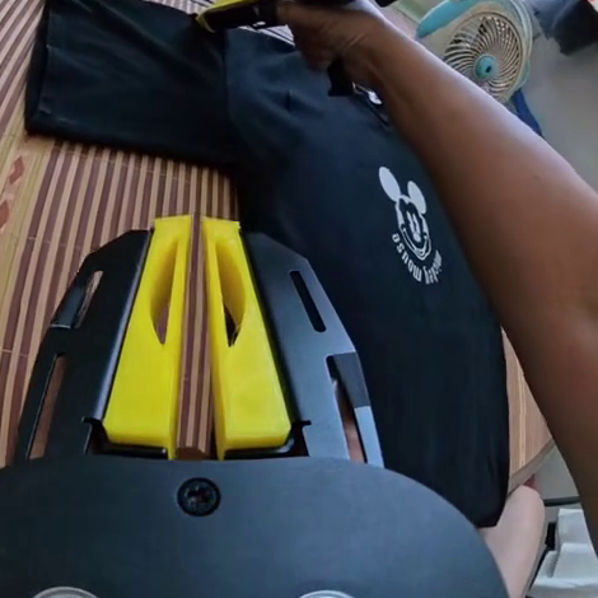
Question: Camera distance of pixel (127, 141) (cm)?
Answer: 28.9 cm

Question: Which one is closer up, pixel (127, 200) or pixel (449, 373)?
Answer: pixel (127, 200)

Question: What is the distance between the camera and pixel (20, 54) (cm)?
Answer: 22.6 cm

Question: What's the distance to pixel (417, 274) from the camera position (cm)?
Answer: 57.4 cm

